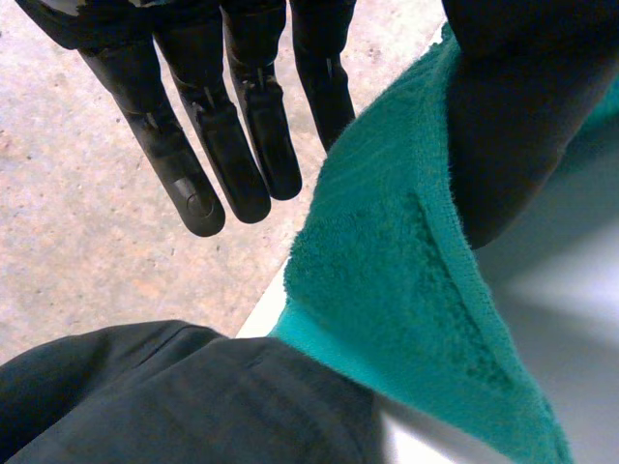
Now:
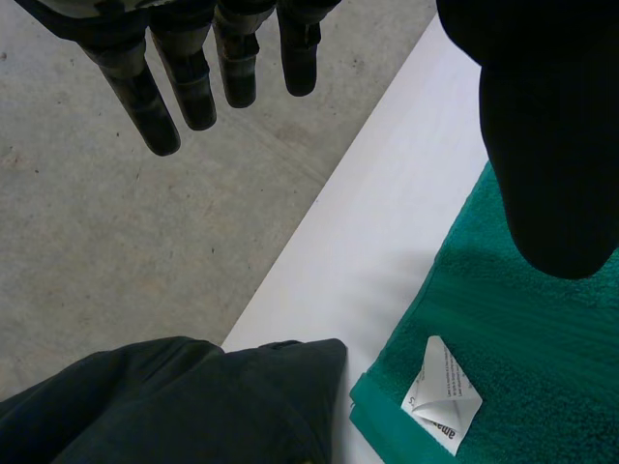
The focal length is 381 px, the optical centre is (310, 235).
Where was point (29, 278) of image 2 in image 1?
[16, 274]
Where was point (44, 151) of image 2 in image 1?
[37, 136]
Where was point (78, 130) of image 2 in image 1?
[76, 115]
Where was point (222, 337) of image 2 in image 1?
hidden
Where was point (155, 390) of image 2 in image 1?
[140, 381]
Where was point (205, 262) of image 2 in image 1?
[209, 260]
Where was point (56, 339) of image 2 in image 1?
[43, 343]
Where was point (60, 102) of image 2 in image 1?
[57, 85]
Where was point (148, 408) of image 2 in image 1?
[128, 404]
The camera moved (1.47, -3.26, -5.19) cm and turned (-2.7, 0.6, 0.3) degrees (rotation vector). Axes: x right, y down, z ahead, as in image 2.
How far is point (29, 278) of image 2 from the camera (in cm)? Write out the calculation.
Match in image 1: (16, 274)
Lens distortion: small
With the camera's turn undone = (16, 274) rotated by (2.7, -0.6, -0.3) degrees = (11, 258)
Disparity in y = 258 - 278 = -20 px
Pixels from centre = 258 - 235 = 23 px
Depth = (focal length · move down - pixels from centre · move ahead) / disparity = (381 · (-3.26) - 23 · (-5.19)) / (-20) = (-1242.06 - (-119.37)) / (-20) = -1122.69 / (-20) = 56.1 cm
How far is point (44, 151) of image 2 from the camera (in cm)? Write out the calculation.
Match in image 1: (37, 136)
Lens distortion: small
With the camera's turn undone = (37, 136) rotated by (2.7, -0.6, -0.3) degrees = (27, 117)
Disparity in y = 117 - 151 = -34 px
Pixels from centre = 117 - 235 = -118 px
Depth = (focal length · move down - pixels from centre · move ahead) / disparity = (381 · (-3.26) - (-118) · (-5.19)) / (-34) = (-1242.06 - 612.42) / (-34) = -1854.48 / (-34) = 54.5 cm
